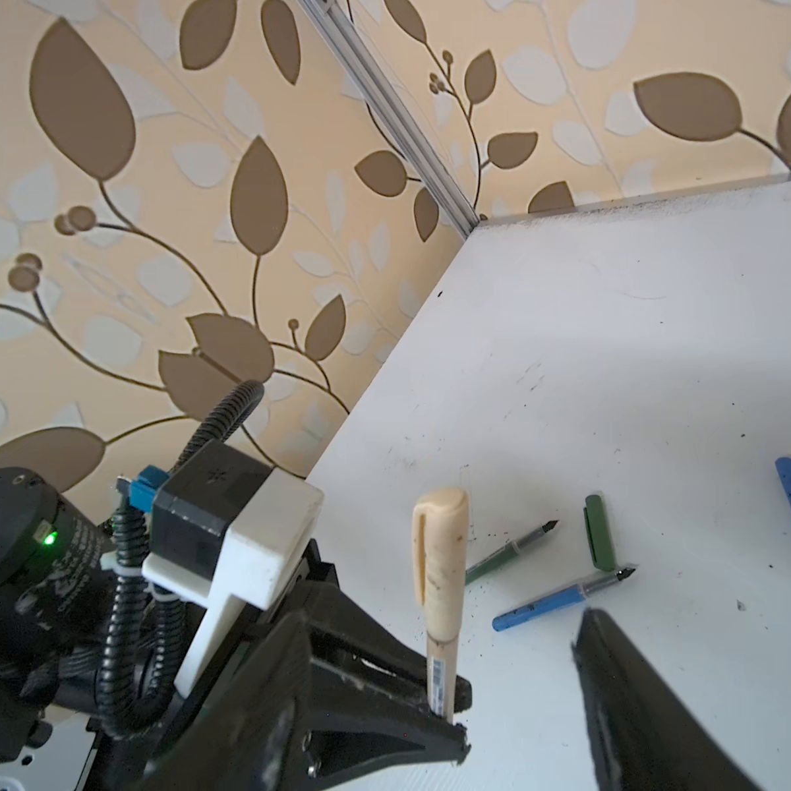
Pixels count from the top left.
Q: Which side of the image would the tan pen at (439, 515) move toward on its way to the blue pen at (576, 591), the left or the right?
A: right
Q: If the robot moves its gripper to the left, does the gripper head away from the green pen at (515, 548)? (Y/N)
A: Y
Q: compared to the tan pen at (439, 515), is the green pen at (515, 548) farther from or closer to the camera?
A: farther
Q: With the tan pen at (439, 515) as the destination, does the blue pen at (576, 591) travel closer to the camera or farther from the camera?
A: closer
